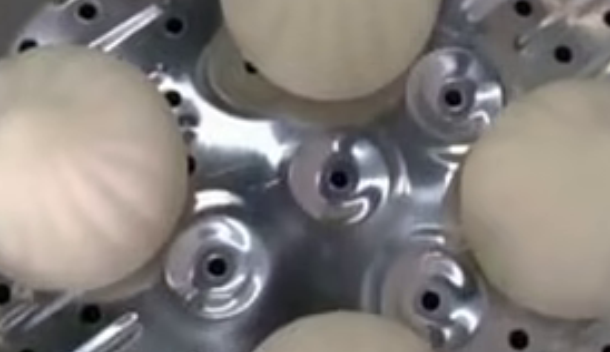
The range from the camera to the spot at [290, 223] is 0.25 meters.
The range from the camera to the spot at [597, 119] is 0.22 meters.
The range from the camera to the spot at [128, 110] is 0.22 meters.
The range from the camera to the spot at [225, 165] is 0.26 meters.
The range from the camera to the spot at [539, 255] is 0.22 meters.
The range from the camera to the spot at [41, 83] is 0.21 meters.
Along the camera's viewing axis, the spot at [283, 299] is 0.24 meters out.
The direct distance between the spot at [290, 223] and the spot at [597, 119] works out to 0.10 meters.
